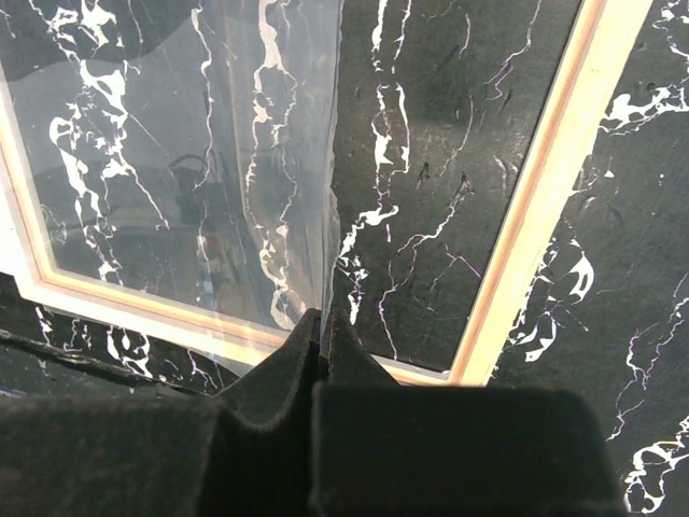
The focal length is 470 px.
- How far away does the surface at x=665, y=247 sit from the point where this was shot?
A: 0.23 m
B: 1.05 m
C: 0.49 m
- A
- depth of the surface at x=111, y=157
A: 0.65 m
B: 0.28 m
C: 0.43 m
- B
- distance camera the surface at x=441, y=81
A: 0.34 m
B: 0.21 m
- B
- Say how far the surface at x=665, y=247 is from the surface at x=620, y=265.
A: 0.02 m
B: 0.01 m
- A
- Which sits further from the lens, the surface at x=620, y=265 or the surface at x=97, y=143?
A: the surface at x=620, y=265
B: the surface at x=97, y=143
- B
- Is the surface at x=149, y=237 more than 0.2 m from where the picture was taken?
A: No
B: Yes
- B
